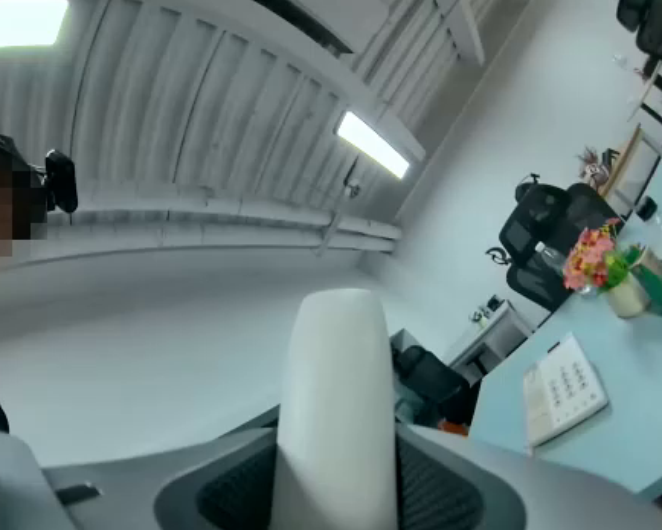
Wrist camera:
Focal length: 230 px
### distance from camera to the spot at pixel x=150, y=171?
4.8 feet

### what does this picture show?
A tilted wide-angle view of an office-like room with white walls and a corrugated ceiling, a table with flowers on the right and a pale gripper part at the bottom.

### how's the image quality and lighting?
Bright overhead lights with blown-out panels, and the picture is a bit soft and tilted.

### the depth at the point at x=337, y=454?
0.2 feet

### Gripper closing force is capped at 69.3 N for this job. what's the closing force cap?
The cap is 69.3 N.

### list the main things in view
A pale blue-green tabletop with a flower pot and an open booklet or calendar, black office chairs, a white desk, ceiling lights and pipes, and part of the gripper.

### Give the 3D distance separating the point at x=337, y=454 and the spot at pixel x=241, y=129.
7.3 feet

